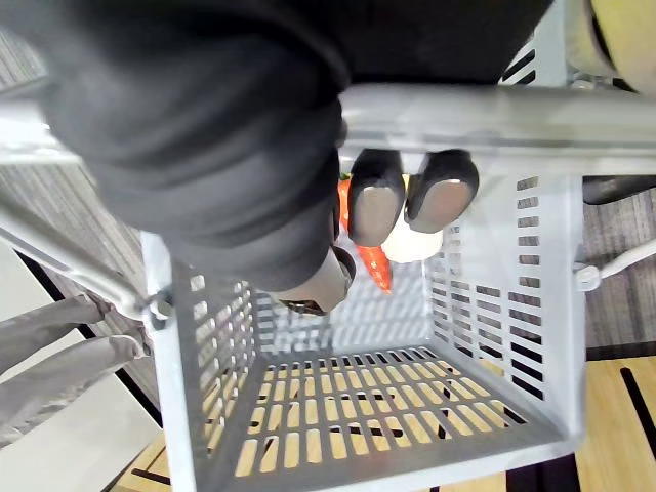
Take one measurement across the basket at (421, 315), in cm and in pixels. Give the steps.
Real size ≈ 28.3 cm
Edges: (155, 353), (580, 293)
Size in pixels = √((580 − 155)² + (353 − 293)²) = 429 px
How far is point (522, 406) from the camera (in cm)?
25.7
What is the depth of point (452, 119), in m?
0.077
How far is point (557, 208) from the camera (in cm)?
21.1
